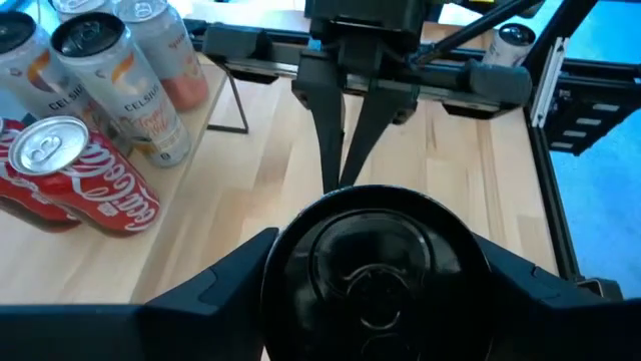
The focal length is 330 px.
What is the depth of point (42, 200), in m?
0.282
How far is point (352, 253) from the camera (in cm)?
7.7
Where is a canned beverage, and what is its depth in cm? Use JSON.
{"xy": [92, 40], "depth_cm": 25.5}
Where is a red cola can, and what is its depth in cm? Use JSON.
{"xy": [25, 205], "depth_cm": 27.8}
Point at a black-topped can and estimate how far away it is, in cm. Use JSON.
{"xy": [515, 36], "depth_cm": 49.4}
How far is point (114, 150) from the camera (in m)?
0.273
